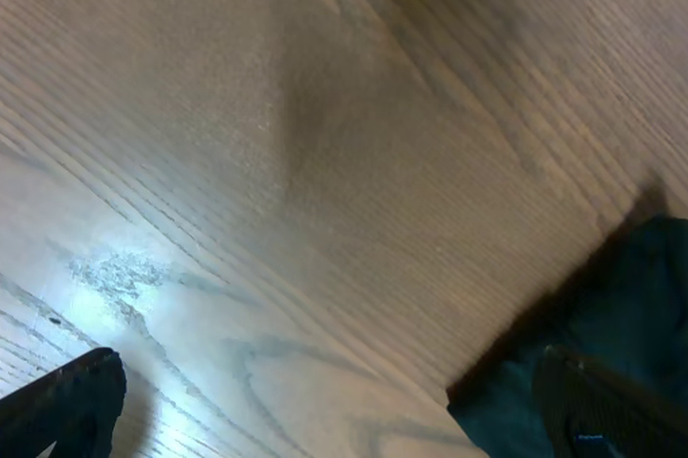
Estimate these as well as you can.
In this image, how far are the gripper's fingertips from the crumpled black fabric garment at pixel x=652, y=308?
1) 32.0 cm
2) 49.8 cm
1

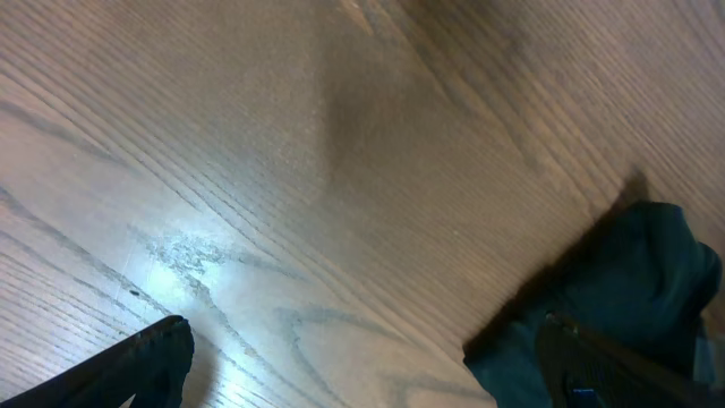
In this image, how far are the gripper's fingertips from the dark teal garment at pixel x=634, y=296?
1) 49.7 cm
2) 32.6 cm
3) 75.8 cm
2

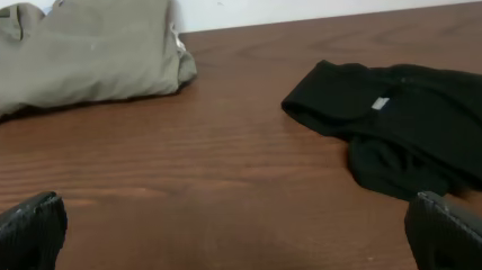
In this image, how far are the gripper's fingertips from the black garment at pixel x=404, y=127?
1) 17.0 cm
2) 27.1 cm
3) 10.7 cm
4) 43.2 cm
2

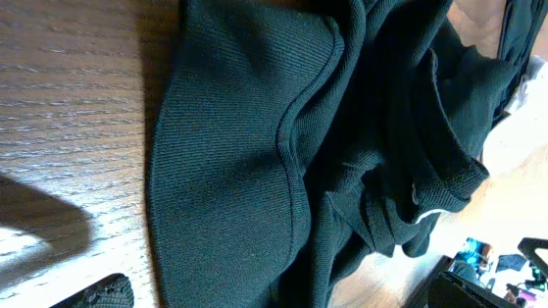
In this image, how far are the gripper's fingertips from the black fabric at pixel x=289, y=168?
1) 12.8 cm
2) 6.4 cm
2

